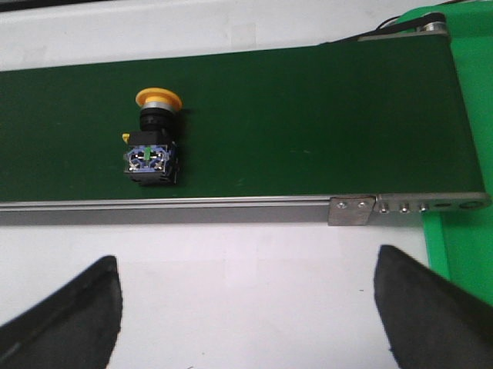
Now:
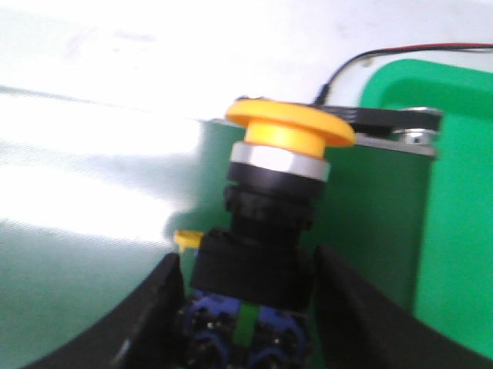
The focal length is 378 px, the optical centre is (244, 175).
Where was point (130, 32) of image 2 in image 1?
[246, 42]
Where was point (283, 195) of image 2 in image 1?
moved
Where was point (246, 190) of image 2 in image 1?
moved
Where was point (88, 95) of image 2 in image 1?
hidden
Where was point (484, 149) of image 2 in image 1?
out of view
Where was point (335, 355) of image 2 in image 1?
on the gripper
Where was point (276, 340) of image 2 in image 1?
moved
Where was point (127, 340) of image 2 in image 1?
on the gripper
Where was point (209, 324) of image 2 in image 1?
on the gripper
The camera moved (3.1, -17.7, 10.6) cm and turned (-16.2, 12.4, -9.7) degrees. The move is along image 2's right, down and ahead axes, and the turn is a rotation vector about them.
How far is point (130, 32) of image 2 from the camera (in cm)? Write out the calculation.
Match in image 1: (246, 42)
Lens distortion: small
With the camera's turn undone = (246, 42) rotated by (16.2, -12.4, 9.7) degrees = (193, -104)
Shift in y = -104 − 32 = -136 px
Pixels from centre = -104 − 175 = -279 px
Depth = (focal length × move down − pixels from centre × move ahead) ÷ shift = (378 × (-17.7) − (-279) × 10.6) ÷ (-136) = (-6690.6 − (-2957.4)) ÷ (-136) = -3733.2 ÷ (-136) = 27.4 cm
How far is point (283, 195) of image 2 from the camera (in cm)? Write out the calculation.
Match in image 1: it moved, so can't triangulate
Depth by eye ≈ 10.4 cm
